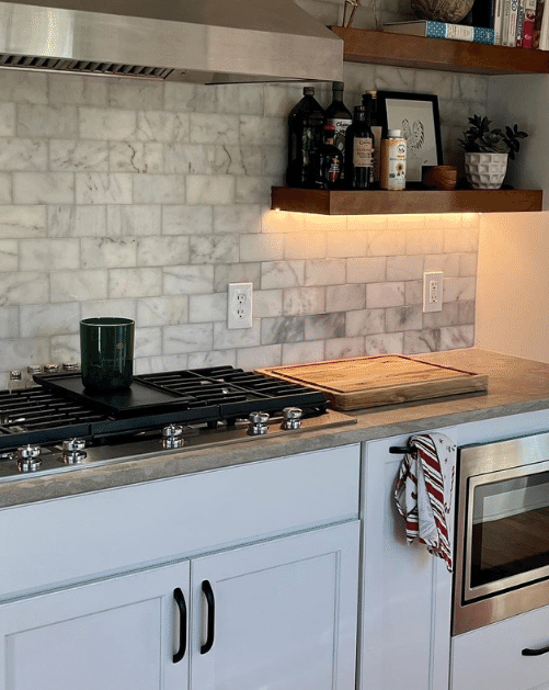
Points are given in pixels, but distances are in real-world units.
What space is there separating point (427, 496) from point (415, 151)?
47.6 inches

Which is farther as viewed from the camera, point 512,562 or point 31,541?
point 512,562

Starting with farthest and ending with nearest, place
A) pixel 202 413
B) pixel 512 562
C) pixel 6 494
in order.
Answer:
pixel 512 562 > pixel 202 413 > pixel 6 494

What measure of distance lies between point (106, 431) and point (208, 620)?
0.46 meters

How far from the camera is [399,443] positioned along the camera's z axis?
106 inches

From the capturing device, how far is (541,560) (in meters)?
3.03

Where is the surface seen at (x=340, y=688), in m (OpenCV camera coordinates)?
(0.16, 0.82, 2.65)

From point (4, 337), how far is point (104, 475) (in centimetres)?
69

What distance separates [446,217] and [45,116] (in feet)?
4.59

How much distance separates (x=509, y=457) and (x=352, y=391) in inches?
18.0

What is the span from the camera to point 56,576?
2.16 meters

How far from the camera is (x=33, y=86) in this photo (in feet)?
8.77

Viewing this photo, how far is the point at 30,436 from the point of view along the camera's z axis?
2270 millimetres

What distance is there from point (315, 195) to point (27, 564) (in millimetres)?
1279

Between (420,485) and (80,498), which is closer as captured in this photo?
(80,498)

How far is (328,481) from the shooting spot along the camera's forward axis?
2549mm

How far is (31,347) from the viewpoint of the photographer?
9.09 ft

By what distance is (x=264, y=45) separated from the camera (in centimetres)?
238

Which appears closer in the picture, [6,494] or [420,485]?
[6,494]

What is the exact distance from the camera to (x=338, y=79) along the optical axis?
2561 millimetres

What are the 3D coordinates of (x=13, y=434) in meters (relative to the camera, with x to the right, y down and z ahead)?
(-0.53, 0.18, 2.26)

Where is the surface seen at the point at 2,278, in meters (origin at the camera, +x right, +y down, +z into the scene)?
(-0.66, -0.16, 2.71)

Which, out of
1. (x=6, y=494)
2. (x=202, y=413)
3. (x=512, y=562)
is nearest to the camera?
(x=6, y=494)
